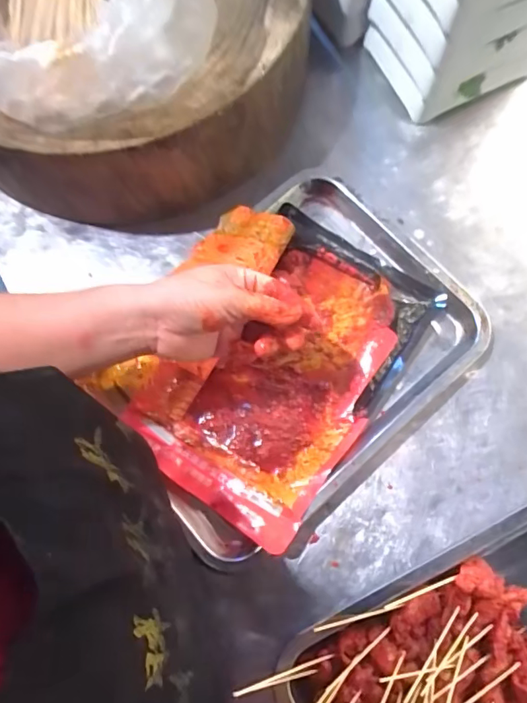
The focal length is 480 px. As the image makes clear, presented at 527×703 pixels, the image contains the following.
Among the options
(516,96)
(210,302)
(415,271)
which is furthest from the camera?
(516,96)

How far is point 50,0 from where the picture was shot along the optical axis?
44.2cm

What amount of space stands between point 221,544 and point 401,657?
6.82 inches

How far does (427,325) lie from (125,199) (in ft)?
1.044

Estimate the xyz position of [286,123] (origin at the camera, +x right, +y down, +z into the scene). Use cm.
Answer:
(2.6, -23.8, 52.7)

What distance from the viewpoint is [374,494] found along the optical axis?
1.428ft

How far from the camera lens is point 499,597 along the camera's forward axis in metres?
0.382

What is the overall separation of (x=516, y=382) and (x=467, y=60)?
31.7 centimetres

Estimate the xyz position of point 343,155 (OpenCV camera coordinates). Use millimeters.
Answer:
(87, -210, 535)

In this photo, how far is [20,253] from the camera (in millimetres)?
529

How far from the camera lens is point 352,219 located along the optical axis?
509 mm

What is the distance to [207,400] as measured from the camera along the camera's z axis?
0.466 m

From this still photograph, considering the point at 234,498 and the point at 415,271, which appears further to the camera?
the point at 415,271

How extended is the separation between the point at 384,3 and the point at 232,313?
39.3cm

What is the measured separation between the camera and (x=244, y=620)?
406 millimetres

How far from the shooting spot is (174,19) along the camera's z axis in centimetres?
39.3

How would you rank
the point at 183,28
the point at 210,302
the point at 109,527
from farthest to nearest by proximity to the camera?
1. the point at 183,28
2. the point at 210,302
3. the point at 109,527

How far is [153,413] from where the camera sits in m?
0.459

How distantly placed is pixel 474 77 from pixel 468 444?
0.376 metres

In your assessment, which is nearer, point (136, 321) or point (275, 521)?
point (136, 321)

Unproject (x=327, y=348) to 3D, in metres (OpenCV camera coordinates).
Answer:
(0.064, -0.001, 0.477)

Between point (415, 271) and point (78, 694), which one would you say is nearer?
point (78, 694)

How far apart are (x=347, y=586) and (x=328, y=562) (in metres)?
0.026
